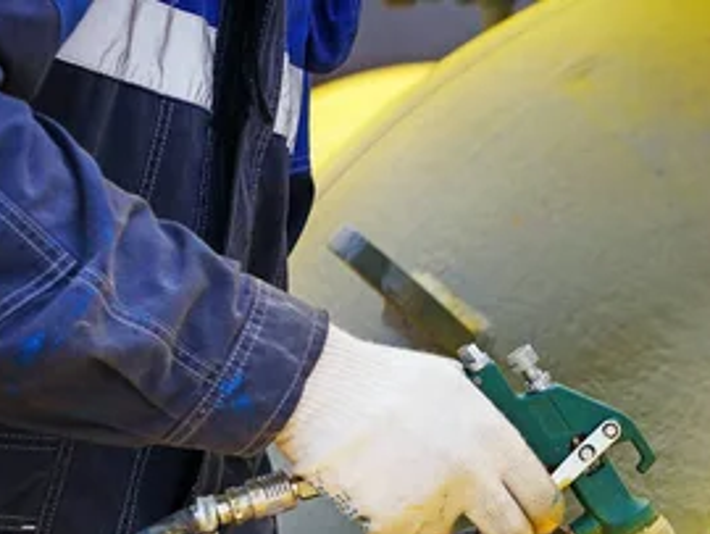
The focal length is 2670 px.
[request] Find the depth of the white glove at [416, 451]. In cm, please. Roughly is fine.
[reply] around 146 centimeters
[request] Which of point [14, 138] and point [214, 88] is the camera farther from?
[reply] point [214, 88]
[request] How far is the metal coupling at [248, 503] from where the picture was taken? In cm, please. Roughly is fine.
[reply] around 145 centimeters
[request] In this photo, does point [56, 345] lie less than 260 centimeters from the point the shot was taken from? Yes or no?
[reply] yes
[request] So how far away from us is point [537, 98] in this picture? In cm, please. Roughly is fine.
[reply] around 185 centimeters
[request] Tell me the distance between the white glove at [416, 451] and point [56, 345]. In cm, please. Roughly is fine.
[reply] around 21 centimeters
